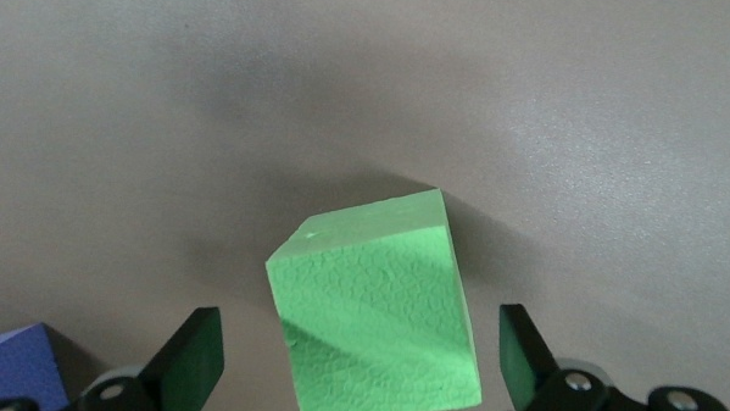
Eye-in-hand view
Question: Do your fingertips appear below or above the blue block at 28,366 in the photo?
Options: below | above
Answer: above

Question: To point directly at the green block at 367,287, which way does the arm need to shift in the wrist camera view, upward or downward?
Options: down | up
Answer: up

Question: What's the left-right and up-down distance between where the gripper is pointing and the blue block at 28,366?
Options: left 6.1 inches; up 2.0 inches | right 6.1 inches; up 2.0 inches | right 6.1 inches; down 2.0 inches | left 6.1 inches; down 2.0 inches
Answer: left 6.1 inches; down 2.0 inches

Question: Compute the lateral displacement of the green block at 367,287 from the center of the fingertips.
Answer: right 0.1 inches

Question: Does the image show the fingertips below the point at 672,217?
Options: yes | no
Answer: yes

